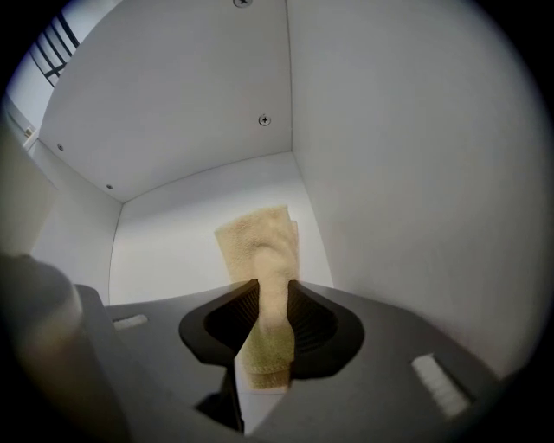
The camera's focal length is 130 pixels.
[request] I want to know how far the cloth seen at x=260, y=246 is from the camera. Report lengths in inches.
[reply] Roughly 5 inches.
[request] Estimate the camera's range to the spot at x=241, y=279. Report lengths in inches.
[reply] Roughly 5 inches.
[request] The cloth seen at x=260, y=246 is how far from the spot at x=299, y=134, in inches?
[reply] Roughly 5 inches.
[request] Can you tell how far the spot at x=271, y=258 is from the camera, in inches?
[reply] Roughly 5 inches.
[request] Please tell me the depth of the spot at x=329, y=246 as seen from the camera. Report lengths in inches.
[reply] Roughly 5 inches.
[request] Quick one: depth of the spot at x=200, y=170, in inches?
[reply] Roughly 7 inches.
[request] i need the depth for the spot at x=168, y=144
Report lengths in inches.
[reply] Roughly 5 inches.
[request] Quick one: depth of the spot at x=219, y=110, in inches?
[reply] Roughly 4 inches.
